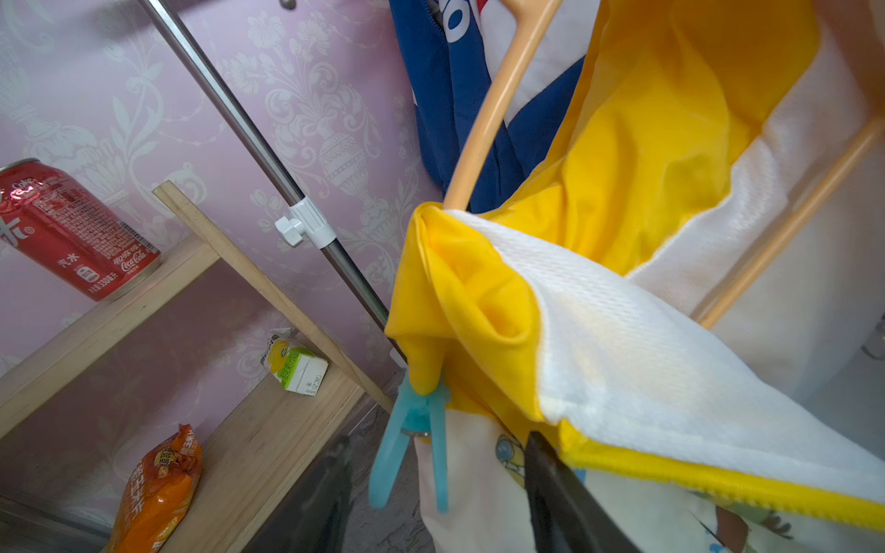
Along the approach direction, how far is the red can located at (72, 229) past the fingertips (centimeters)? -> 19 centimeters in the pointing direction.
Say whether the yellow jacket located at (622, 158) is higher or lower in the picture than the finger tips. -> The yellow jacket located at (622, 158) is higher in the picture.
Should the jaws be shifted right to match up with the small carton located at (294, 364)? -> no
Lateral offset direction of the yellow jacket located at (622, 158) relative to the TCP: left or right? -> From what I can see, right.
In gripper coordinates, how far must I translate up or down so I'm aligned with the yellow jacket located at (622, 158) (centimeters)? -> The gripper should go 7 centimeters up.
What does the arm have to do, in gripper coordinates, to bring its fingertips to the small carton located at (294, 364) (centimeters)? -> Shift 18 centimeters left, 18 centimeters down and 23 centimeters forward.
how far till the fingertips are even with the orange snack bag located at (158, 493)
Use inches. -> Estimated 5 inches.
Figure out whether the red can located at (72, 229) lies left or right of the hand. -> left
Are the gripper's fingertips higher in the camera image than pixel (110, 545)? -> Yes.
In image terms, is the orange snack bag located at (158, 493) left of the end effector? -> yes
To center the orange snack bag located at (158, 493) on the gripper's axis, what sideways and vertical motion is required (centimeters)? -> You'd move 30 centimeters left and 26 centimeters down.
